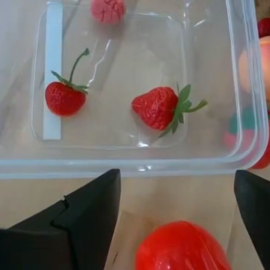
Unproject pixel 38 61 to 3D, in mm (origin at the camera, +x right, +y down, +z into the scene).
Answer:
(-74, -56, 194)

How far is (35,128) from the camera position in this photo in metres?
0.183

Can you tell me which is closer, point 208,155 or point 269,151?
point 269,151

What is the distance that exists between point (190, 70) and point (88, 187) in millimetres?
157

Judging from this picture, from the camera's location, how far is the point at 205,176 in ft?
0.627

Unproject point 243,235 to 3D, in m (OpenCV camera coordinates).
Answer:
(0.086, 0.080, 0.185)

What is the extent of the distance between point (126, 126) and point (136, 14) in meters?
0.102

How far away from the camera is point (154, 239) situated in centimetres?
14.6

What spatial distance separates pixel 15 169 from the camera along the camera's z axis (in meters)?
0.113

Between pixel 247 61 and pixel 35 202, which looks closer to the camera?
pixel 247 61

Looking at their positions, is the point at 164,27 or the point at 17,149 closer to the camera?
the point at 17,149

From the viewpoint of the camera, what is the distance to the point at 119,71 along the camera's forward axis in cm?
20.0

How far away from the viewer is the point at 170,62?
20.8cm

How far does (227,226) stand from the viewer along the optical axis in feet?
0.606

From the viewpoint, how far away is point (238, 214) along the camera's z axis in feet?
0.617

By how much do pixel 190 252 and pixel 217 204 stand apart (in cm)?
6.6

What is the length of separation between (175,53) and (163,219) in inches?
5.47
